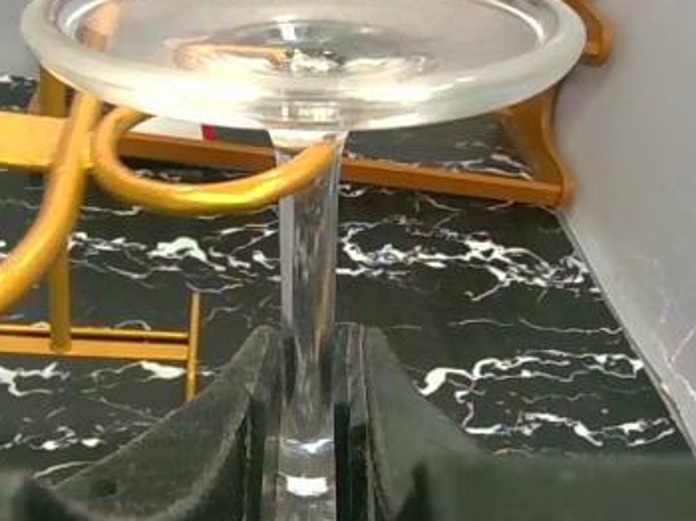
Which one's nearer, the surface at (22, 291) or the surface at (617, 94)? Format: JSON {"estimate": "surface at (22, 291)"}
quick q: the surface at (223, 225) under 0.3 metres from the cam? Format: JSON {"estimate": false}
Which is nearest the camera out of the surface at (30, 360) and the surface at (142, 132)? Format: JSON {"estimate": "surface at (30, 360)"}
distance from camera to the surface at (366, 424), in m? Format: JSON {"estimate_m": 0.094}
From the camera, how far is the surface at (265, 378), in m? Format: JSON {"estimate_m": 0.111}
Estimate the real-world distance between the surface at (265, 378) and the surface at (30, 360). I need it in m. Format: JSON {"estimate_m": 0.428}
distance from the surface at (142, 132) to the surface at (223, 225), in m? Format: JSON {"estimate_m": 0.117}
